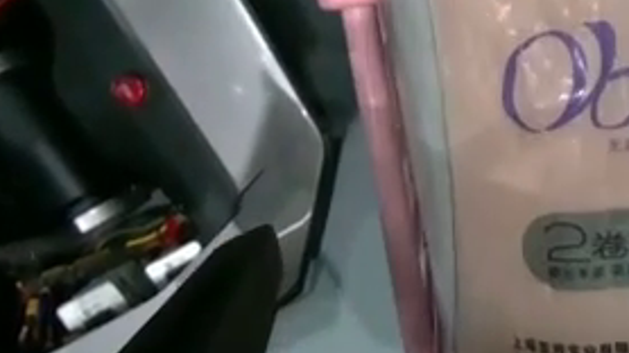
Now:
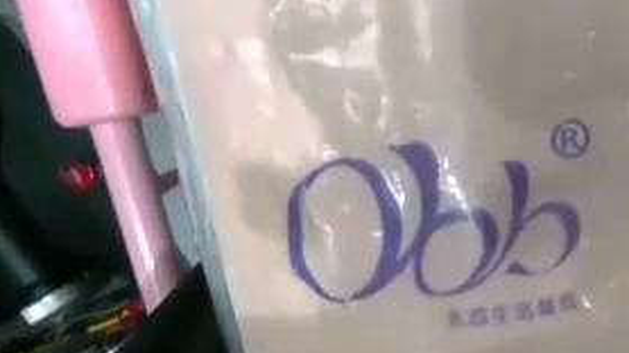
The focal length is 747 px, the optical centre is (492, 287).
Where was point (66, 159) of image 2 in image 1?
[117, 74]
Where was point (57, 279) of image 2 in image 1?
[101, 194]
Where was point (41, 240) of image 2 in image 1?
[88, 155]
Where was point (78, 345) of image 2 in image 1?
[117, 258]
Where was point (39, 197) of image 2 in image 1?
[89, 112]
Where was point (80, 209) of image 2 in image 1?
[128, 124]
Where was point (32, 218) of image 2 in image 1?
[81, 132]
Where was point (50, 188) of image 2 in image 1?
[101, 103]
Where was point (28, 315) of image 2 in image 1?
[76, 226]
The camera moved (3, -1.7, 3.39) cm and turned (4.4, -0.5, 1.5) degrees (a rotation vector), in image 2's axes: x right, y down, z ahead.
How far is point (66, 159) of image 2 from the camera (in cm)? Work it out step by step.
In image 1: (117, 74)
Lens distortion: small
Without the rotation = (117, 74) rotated by (-4.4, 0.5, -1.5) degrees = (127, 145)
Parallax in x = 127 - 66 = 61 px
Pixels from centre = 127 - 492 = -365 px
Depth = (focal length * move right - pixels from centre * move ahead) / parallax = (747 * 3 - (-365) * 3.39) / 61 = (2241 - (-1237.35)) / 61 = 3478.35 / 61 = 57.0 cm
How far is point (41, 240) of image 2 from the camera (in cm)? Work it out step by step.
In image 1: (88, 155)
Lens distortion: small
Without the rotation = (88, 155) rotated by (-4.4, 0.5, -1.5) degrees = (98, 224)
Parallax in x = 98 - 41 = 57 px
Pixels from centre = 98 - 492 = -394 px
Depth = (focal length * move right - pixels from centre * move ahead) / parallax = (747 * 3 - (-394) * 3.39) / 57 = (2241 - (-1335.66)) / 57 = 3576.66 / 57 = 62.7 cm
